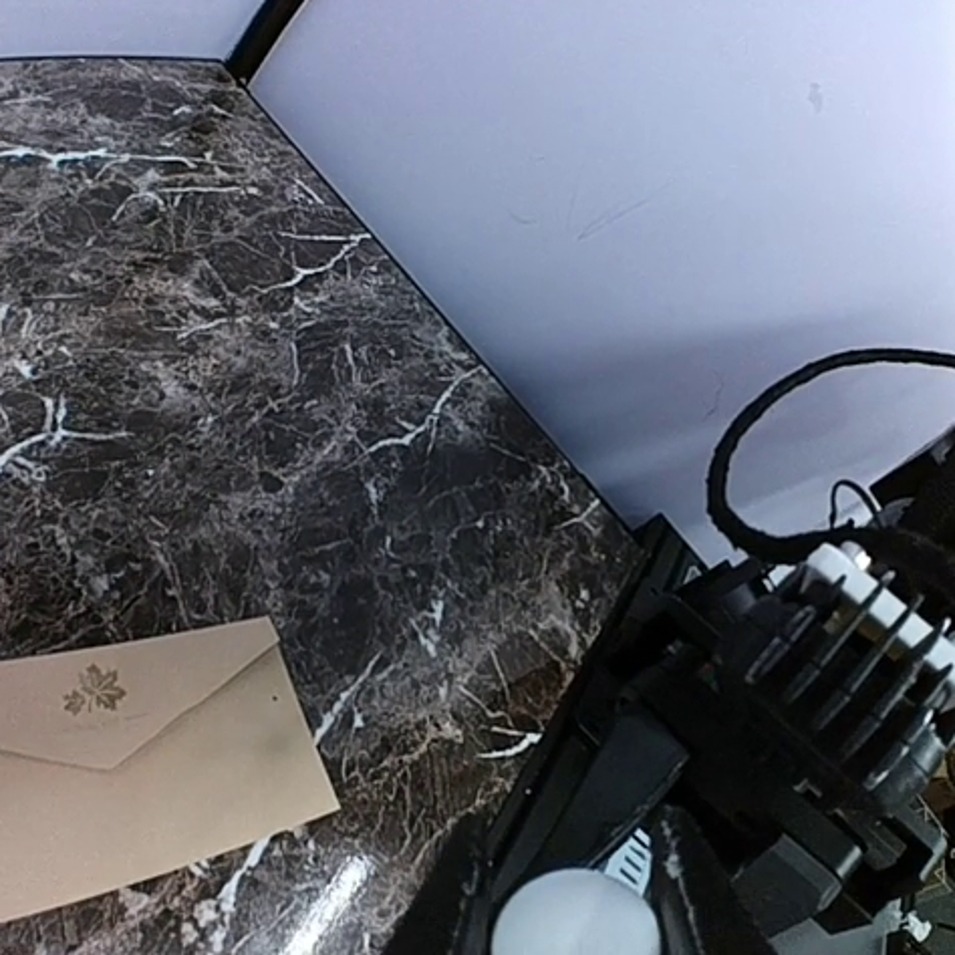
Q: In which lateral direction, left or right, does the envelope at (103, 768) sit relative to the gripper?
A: It's left for the envelope at (103, 768).
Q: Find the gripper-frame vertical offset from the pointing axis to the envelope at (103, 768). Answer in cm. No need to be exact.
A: The gripper should go 13 cm down.
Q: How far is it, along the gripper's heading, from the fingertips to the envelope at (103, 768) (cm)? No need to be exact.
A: 10 cm more.
